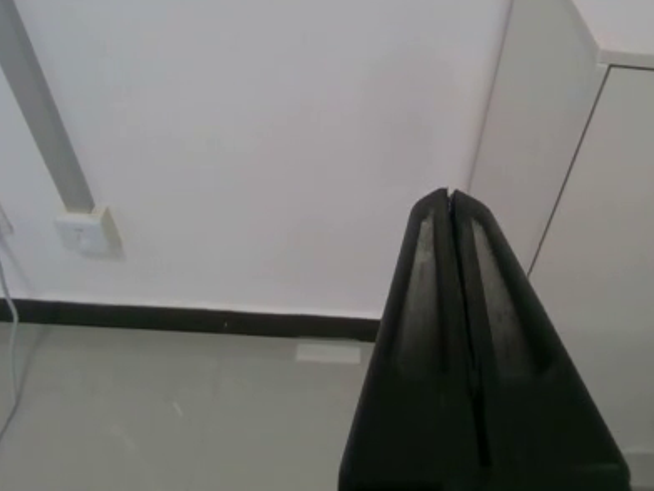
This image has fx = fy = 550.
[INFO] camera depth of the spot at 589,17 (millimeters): 340
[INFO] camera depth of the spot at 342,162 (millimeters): 726
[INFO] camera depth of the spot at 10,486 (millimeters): 880
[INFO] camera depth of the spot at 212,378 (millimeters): 968
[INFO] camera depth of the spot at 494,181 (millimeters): 580
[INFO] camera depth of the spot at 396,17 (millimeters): 580
